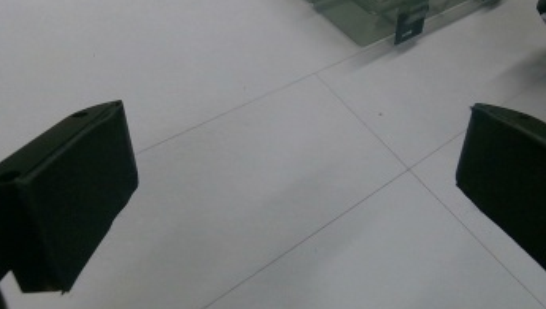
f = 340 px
Q: What depth would a depth sensor at the camera report for point column 469, row 68?
A: 25.9 cm
Q: What depth would a depth sensor at the camera report for point column 334, row 200?
A: 19.2 cm
Q: What depth would a depth sensor at the camera report for point column 451, row 146?
A: 21.8 cm
Q: What depth would a depth sensor at the camera report for point column 189, row 219?
A: 18.1 cm
Q: What depth would a depth sensor at the camera report for point column 445, row 103?
A: 23.8 cm
Q: What depth would a depth sensor at the camera report for point column 195, row 257?
A: 17.0 cm
Q: Can you tell how far point column 166, row 19 is from the camera?
A: 26.6 cm
